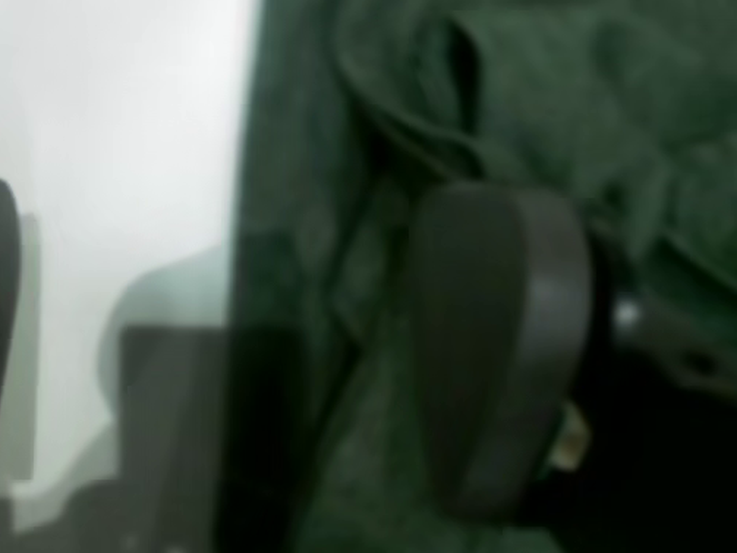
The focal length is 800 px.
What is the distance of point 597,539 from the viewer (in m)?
0.085

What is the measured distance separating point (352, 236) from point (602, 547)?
7.9 cm

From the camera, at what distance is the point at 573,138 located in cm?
15.2

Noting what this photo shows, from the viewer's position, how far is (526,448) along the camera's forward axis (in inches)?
3.32

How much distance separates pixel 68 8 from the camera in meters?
0.125

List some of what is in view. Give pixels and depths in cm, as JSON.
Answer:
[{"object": "shirt", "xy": [676, 21], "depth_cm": 17.3}]

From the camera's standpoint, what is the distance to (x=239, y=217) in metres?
0.143

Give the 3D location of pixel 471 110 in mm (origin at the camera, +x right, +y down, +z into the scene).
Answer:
(18, -30, 151)

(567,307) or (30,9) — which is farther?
(30,9)

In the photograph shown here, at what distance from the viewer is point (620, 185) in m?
0.156

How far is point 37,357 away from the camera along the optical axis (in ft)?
0.435

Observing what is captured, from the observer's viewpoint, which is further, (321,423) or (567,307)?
(321,423)

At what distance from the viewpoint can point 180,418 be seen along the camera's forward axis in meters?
0.146

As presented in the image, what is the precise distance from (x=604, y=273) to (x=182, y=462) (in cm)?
9.4

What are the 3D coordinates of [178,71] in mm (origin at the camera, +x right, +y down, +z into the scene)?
(-33, -36, 135)

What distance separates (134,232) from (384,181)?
0.155ft

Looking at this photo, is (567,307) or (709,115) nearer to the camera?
(567,307)

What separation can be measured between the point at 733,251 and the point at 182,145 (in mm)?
112
